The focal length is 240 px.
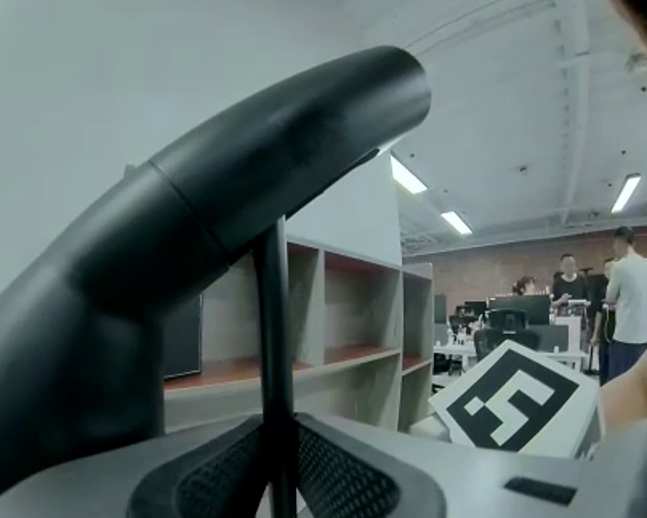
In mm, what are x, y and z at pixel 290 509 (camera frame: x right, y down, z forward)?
(-10, 110, 73)

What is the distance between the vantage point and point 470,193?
142.42 inches

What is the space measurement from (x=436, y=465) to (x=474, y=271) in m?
5.505

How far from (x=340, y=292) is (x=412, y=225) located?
15.197 ft

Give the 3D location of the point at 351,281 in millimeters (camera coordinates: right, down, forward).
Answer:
(81, 63, 699)

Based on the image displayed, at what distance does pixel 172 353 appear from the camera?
249 millimetres

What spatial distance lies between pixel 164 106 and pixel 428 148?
287.3cm

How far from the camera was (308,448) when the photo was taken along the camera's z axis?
0.074m

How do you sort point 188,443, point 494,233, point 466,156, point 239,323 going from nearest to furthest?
point 188,443 < point 239,323 < point 466,156 < point 494,233

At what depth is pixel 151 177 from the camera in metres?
0.059

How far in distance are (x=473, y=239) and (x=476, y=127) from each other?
304.5 centimetres

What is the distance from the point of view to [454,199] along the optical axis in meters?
3.836

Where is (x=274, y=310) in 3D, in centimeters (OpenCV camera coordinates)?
(-1.8, 1.9, 9.0)

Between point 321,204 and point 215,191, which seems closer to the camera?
point 215,191

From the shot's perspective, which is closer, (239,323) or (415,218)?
(239,323)

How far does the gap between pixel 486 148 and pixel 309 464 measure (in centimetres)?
344.5

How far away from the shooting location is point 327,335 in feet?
1.979

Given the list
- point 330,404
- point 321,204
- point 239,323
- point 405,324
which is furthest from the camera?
point 405,324

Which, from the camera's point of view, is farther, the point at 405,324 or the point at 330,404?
the point at 405,324

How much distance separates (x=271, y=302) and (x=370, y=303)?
62.9cm

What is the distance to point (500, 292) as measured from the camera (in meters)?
4.250

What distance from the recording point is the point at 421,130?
2.380 metres

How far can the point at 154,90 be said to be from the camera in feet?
1.287
